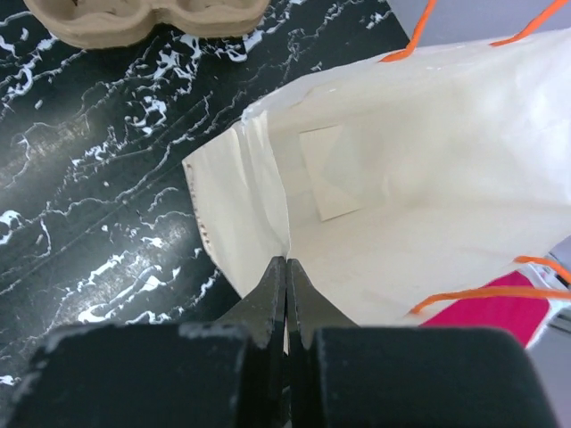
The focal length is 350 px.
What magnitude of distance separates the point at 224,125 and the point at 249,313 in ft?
1.161

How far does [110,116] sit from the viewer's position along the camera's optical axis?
1.235 ft

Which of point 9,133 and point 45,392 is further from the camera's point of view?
point 9,133

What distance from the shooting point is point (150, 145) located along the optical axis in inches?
15.31

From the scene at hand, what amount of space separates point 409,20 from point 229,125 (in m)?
0.266

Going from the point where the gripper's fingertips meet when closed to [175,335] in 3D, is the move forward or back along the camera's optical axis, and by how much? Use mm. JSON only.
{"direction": "back", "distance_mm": 114}

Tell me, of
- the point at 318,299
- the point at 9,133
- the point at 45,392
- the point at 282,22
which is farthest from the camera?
the point at 282,22

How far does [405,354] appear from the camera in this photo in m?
0.032

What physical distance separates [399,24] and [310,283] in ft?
1.517

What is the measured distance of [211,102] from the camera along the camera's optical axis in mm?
402

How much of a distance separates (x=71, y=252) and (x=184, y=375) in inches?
16.14

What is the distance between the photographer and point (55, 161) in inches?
14.43

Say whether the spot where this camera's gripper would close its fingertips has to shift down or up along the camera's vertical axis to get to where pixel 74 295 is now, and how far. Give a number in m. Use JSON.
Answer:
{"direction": "down", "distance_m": 0.066}

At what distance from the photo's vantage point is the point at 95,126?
37.4cm

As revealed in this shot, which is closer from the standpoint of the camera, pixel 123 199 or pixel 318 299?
pixel 318 299

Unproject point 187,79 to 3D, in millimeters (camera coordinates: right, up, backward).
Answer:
(-115, 156, -394)

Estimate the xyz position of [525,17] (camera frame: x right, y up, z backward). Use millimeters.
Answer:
(231, 196, -338)

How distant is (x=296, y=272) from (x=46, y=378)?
90 mm

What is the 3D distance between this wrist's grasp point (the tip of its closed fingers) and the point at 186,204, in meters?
0.281

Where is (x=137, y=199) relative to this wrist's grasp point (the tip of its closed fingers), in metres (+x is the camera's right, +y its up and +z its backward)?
(-0.168, 0.040, -0.241)

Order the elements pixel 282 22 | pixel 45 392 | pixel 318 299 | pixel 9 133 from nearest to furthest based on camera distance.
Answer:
pixel 45 392 < pixel 318 299 < pixel 9 133 < pixel 282 22

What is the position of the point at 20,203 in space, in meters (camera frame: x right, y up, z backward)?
(-0.281, 0.015, -0.361)

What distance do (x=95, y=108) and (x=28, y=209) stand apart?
0.127 metres

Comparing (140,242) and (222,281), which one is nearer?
(140,242)

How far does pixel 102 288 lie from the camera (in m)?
0.387

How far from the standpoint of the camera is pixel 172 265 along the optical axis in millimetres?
405

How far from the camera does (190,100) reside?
396 millimetres
